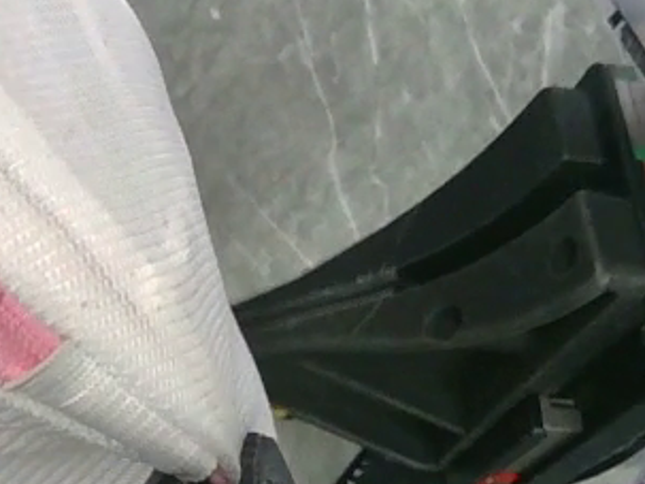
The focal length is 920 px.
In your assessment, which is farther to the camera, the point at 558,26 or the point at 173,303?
the point at 558,26

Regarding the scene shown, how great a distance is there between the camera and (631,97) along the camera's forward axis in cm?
20.5

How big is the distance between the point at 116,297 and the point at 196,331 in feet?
0.048

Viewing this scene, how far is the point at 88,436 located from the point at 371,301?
109 millimetres

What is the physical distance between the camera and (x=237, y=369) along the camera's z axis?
0.451 feet

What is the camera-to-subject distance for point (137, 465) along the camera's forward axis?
126 millimetres

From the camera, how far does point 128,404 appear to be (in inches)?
4.62

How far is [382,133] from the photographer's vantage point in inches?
20.43

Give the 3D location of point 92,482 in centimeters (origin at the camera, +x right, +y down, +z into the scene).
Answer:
(-3.3, 3.4, 12.6)

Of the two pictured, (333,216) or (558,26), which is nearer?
(333,216)

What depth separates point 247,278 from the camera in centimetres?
45.1

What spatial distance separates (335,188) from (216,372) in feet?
1.207

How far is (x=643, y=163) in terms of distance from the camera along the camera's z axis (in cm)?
19.6

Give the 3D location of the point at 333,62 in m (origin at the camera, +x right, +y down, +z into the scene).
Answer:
(0.005, -0.096, 0.512)

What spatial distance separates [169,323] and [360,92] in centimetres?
40.9

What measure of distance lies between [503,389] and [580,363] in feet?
0.072

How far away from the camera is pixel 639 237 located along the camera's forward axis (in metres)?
0.184

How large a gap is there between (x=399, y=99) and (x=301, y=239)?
4.39 inches

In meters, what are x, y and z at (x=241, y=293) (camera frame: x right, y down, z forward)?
(-0.040, 0.025, 0.448)

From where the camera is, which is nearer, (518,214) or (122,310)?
(122,310)

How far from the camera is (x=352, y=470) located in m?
0.456

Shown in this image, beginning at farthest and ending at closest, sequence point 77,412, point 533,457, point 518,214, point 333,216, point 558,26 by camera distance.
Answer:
point 558,26 → point 333,216 → point 533,457 → point 518,214 → point 77,412

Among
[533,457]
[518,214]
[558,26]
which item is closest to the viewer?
[518,214]
